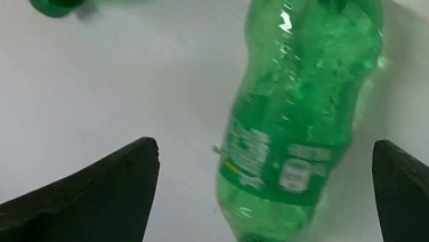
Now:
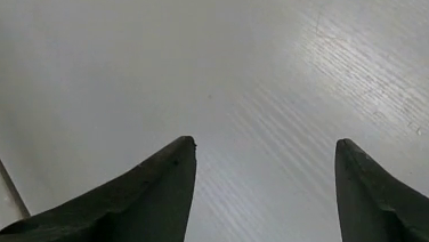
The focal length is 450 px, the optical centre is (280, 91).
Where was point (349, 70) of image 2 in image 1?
hidden
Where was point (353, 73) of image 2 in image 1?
hidden
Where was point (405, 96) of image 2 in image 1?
out of view
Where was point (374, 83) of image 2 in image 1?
out of view
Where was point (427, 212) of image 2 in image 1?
on the gripper
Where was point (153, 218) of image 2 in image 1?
on the gripper
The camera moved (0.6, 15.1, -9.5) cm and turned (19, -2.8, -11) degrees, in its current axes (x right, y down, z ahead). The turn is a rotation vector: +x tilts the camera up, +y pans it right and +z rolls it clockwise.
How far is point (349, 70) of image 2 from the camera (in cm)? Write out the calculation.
Same point in image 1: hidden, so can't triangulate
Estimated depth ≈ 29.3 cm
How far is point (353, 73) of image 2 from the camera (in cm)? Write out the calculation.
Same point in image 1: hidden, so can't triangulate
Estimated depth ≈ 29.1 cm
